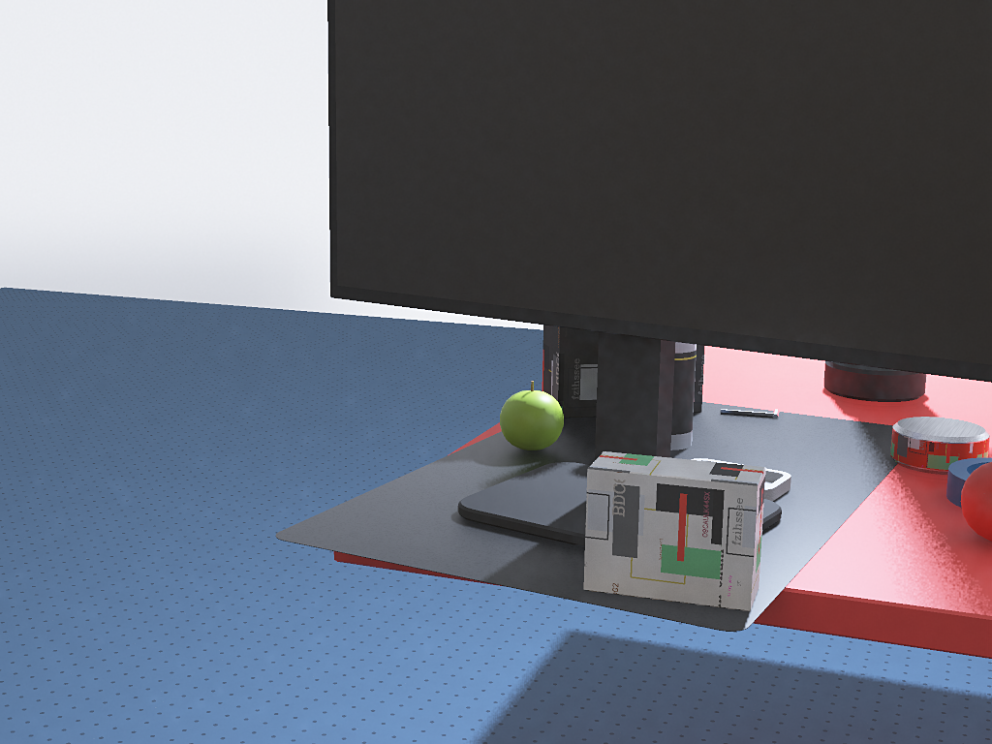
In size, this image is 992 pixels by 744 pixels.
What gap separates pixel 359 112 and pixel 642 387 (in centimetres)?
34.4

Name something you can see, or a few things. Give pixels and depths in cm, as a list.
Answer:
- box [674,529]: 88.1 cm
- can [937,443]: 119.7 cm

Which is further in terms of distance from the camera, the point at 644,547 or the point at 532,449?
the point at 532,449

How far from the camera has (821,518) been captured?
1073 millimetres

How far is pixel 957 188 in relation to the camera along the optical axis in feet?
2.885

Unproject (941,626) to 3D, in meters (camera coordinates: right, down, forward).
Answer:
(0.294, 0.168, 0.888)

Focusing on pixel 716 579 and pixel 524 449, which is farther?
pixel 524 449

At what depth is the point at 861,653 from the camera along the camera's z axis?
254.0 cm

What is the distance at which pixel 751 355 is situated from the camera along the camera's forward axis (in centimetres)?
175.0

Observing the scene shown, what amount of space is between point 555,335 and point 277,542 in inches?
73.46

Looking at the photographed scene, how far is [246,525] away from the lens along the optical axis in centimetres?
322.5

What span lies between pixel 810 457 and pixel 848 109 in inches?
16.99

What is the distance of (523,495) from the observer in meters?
1.088

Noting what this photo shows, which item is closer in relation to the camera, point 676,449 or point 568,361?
point 676,449

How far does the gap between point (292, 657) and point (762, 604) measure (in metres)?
1.727

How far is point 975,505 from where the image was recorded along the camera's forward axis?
1.006m

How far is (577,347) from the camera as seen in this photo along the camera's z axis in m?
1.379

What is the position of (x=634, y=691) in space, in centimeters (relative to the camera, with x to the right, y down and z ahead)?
(24.3, 56.1, 236.4)
